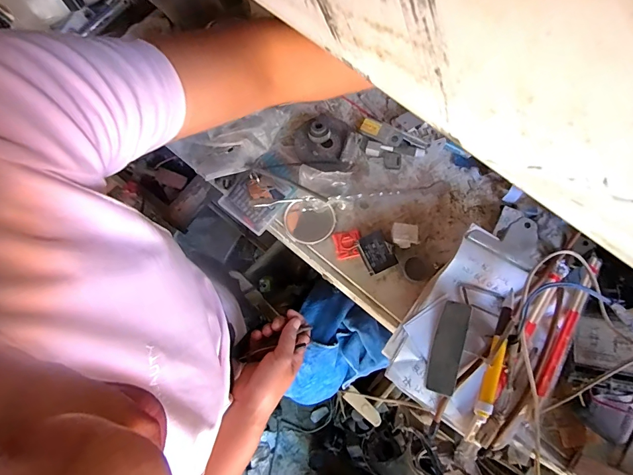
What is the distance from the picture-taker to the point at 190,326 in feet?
1.094

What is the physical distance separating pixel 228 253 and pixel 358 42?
1276mm

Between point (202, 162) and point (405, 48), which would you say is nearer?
point (405, 48)

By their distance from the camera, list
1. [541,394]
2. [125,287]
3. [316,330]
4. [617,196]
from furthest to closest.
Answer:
1. [316,330]
2. [541,394]
3. [125,287]
4. [617,196]

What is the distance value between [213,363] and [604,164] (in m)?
0.351

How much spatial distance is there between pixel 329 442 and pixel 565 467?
1.024 meters

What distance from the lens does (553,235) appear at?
444mm

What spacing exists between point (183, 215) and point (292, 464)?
0.971 m

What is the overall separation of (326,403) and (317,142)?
1.092 meters

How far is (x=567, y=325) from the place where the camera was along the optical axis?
368mm

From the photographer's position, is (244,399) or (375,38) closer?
(375,38)

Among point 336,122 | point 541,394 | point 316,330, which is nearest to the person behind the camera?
point 541,394

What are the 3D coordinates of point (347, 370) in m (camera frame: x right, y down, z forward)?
(0.056, 0.235, 0.654)

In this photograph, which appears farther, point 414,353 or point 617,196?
point 414,353

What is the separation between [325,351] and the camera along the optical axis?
61.0 centimetres

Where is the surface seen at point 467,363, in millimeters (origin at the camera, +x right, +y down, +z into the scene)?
(150, 125, 361)

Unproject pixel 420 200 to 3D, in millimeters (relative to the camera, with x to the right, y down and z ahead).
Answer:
(136, -49, 475)

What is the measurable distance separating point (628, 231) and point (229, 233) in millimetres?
1305

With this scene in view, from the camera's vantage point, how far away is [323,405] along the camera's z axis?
4.409 ft

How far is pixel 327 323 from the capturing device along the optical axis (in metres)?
0.635

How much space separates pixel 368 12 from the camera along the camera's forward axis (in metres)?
0.078

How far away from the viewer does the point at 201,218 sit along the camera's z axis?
1.298 metres

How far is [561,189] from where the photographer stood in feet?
0.263
